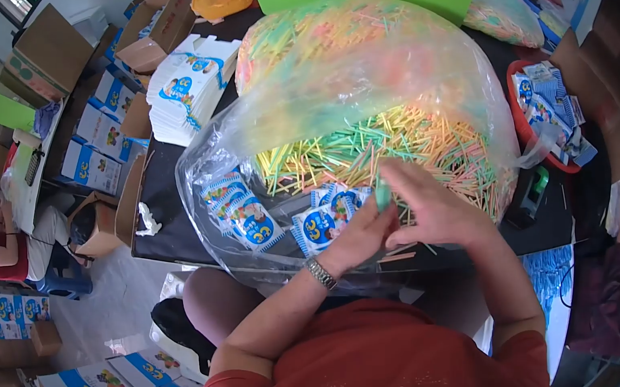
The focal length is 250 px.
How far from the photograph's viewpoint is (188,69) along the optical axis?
1.748 feet

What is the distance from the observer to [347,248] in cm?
30.5

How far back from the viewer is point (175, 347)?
60.3cm

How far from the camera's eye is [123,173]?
125.0cm

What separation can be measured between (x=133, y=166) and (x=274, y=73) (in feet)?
2.590

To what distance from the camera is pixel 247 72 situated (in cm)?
44.0

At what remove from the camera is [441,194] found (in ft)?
0.869

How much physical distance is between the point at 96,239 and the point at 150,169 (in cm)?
84.1

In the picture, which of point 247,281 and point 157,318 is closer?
point 247,281

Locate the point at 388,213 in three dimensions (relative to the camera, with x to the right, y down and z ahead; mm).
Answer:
(108, 28, 326)

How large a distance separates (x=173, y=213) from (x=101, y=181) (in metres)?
1.134

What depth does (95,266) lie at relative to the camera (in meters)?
1.093

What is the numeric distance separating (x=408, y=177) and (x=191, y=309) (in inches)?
16.49

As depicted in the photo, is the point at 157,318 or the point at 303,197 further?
the point at 157,318

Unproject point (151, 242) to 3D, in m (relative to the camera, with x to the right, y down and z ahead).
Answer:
(-0.355, 0.113, 0.466)

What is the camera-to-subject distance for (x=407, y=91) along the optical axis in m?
0.394

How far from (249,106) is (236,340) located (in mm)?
362

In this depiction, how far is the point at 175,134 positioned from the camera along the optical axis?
511 millimetres

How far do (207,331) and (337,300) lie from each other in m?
0.267

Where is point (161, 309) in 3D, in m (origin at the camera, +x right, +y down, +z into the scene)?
(-0.429, 0.343, 0.568)
